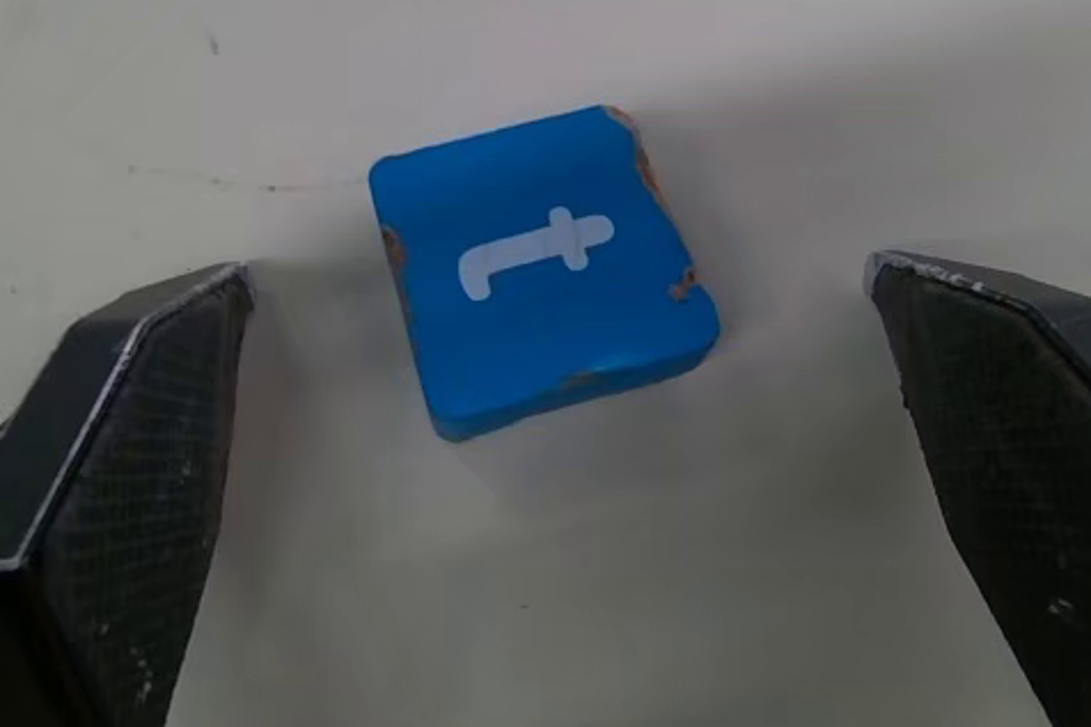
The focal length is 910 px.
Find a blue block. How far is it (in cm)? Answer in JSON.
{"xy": [553, 294], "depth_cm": 9.6}
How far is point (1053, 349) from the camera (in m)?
0.069
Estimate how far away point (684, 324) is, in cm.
9.4
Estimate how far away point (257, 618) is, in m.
0.090
